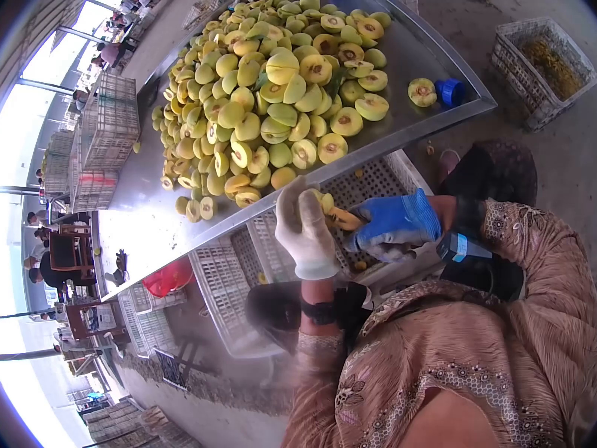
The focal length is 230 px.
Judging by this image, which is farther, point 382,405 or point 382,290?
point 382,290

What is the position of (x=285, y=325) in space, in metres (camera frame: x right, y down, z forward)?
(-0.029, 0.209, 0.442)

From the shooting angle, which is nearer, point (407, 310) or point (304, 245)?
point (304, 245)

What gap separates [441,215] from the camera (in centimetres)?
23.0

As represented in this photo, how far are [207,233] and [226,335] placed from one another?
1.461 feet

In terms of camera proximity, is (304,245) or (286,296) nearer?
(304,245)

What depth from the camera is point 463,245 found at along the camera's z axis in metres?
0.203

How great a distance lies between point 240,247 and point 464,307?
945mm

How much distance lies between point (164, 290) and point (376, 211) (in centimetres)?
104.5

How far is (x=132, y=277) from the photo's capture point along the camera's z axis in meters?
0.853

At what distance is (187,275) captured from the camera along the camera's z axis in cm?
98.2

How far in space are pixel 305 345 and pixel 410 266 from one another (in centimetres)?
53.7

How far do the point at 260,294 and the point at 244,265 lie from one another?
58.3cm

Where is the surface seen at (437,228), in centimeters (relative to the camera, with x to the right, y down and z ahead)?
(16.2, 0.5, 23.3)

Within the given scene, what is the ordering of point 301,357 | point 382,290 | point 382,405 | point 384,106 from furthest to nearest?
point 382,290, point 384,106, point 301,357, point 382,405

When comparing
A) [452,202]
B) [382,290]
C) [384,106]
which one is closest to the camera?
[452,202]

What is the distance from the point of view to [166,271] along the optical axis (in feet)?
2.869

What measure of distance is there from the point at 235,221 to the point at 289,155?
18.5cm

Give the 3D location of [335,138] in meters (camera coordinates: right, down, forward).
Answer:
(0.069, -0.163, 0.414)

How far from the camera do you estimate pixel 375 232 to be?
0.833ft

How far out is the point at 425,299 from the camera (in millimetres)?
324

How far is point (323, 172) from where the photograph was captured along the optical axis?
40.0 centimetres

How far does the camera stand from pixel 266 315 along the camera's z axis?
0.455m
